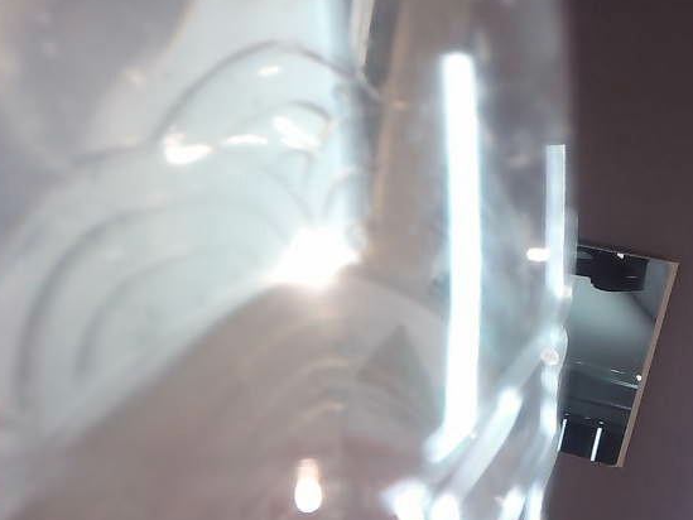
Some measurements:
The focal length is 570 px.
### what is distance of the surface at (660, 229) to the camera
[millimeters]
About 481 mm.

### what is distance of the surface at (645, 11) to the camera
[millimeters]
About 468 mm.

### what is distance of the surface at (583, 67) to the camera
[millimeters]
About 492 mm.

